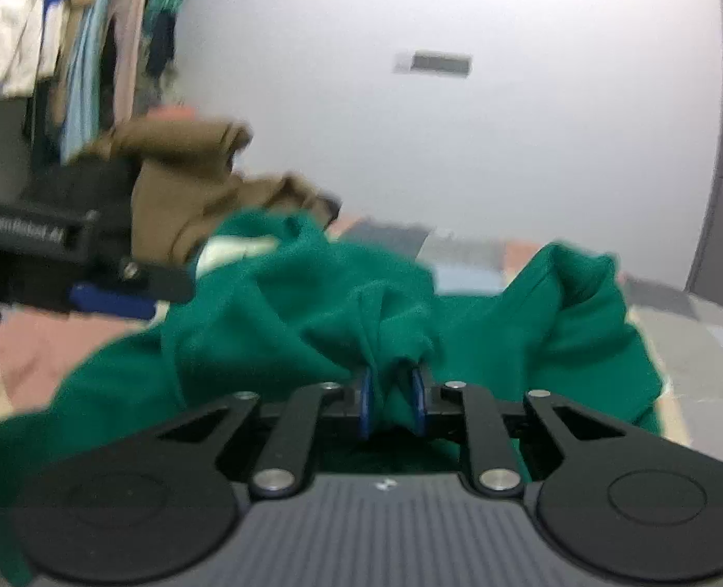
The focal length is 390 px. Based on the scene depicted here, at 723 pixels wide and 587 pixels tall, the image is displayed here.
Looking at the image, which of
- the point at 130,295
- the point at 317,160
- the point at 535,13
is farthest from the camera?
the point at 317,160

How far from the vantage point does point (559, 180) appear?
1600mm

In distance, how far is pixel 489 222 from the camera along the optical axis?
1.766 metres

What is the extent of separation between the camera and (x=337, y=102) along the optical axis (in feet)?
5.938

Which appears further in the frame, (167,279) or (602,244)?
(602,244)

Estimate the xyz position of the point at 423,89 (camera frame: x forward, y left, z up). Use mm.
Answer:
(1662, -281, 970)

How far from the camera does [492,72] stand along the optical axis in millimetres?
1533

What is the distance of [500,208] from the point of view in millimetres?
1731

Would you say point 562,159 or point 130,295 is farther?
point 562,159

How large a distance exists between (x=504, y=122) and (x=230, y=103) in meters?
1.511

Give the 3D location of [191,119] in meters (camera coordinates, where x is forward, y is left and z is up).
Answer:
(0.614, 0.314, 0.312)

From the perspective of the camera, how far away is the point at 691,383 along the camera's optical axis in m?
0.353

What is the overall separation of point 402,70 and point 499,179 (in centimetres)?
70.9

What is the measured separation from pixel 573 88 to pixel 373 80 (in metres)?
0.969

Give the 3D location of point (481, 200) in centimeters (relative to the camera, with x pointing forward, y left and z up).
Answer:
(175.1, -56.1, 43.9)

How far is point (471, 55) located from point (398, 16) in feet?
1.363

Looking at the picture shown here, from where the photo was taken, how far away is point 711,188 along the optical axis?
4.342 ft

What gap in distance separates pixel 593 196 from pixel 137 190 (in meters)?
1.798

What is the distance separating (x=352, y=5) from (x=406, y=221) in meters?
1.181

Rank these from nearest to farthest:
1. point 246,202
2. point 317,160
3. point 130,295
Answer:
1. point 130,295
2. point 246,202
3. point 317,160

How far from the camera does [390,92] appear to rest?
171.3cm

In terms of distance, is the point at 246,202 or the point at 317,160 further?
the point at 317,160

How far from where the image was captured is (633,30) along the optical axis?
47.72 inches
